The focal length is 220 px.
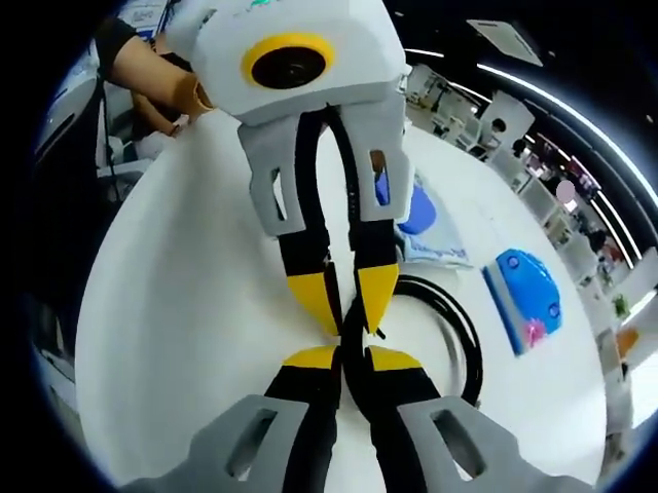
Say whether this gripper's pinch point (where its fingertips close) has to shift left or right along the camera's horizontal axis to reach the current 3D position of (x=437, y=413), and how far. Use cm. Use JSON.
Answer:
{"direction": "right", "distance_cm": 1.8}

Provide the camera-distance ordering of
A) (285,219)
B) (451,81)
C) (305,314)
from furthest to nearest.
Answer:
(451,81)
(305,314)
(285,219)

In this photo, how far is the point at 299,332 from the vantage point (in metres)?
0.136

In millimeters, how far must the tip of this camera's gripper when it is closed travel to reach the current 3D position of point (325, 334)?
31

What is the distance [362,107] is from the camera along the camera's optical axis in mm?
84

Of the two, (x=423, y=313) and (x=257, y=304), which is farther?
(x=423, y=313)

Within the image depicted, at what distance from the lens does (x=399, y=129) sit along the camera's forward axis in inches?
3.42

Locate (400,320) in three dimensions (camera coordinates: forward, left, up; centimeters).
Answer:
(17.0, -4.2, -5.8)

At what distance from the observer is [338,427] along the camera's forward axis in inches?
4.06

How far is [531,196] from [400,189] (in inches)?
115.45

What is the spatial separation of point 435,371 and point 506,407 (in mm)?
120

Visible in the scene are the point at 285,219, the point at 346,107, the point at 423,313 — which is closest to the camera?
the point at 346,107

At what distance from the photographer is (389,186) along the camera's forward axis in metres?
0.097

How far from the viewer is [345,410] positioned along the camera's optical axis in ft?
0.370

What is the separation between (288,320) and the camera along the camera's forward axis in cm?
13.8

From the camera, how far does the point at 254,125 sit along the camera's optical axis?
0.093m

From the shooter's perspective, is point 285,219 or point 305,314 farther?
point 305,314

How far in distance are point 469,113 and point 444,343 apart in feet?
17.187

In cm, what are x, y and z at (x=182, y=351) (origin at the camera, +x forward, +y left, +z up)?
(9.5, 10.2, -6.2)

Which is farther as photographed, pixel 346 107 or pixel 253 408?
pixel 346 107

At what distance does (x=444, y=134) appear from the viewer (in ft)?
11.635

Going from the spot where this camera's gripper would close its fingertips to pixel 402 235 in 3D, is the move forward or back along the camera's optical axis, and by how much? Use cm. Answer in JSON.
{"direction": "forward", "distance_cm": 6.4}

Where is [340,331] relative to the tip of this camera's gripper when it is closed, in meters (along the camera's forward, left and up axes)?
(0.009, 0.016, 0.003)

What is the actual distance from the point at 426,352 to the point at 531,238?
625 mm

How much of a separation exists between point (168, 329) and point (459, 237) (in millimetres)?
295

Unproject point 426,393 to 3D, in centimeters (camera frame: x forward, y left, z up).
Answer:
(6.4, -2.8, -5.3)

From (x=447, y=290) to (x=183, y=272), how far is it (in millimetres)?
243
